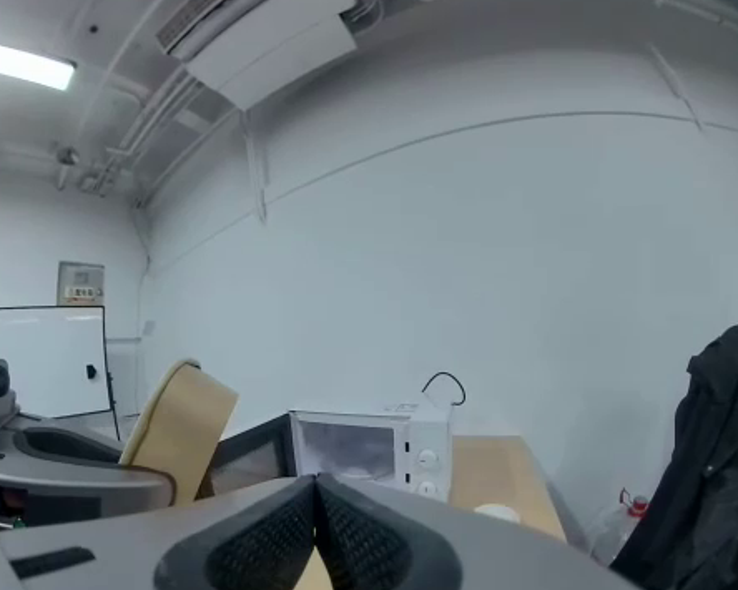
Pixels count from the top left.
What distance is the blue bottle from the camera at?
I can't see the blue bottle here.
How far is the container near (175,414) from me, looking through this camera?
Looks like 108 millimeters.
Measure how far the spot at (376,213) and the spot at (484,308) are from each other.
Somewhere around 626 millimeters.
Does the microwave sit beyond the 1000 millimeters mark from the camera? (Y/N)
N
Compute the depth of the spot at (123,321) in camera coordinates.
1687 millimeters or so.
